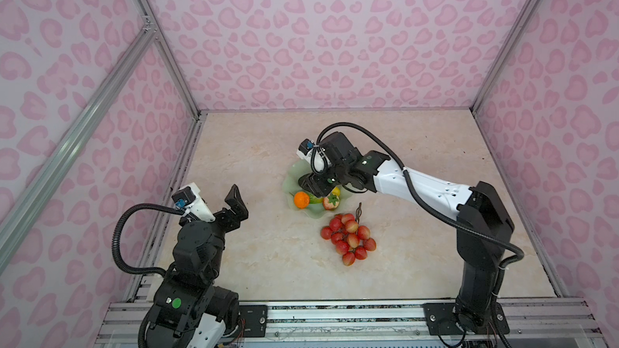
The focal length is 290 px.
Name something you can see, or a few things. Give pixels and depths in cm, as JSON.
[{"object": "aluminium base rail", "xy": [547, 326], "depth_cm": 74.1}, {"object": "left diagonal aluminium frame bar", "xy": [147, 34], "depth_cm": 90.4}]
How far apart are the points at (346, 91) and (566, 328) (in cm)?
95.9
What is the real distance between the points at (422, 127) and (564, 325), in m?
0.71
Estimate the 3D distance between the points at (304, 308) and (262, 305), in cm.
11.0
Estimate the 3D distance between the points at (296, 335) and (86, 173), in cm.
65.3
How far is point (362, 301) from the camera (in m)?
0.78
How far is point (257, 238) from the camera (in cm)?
89.1
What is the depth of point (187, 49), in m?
1.05
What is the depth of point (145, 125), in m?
0.95
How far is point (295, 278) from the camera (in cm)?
82.1
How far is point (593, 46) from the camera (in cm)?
74.4
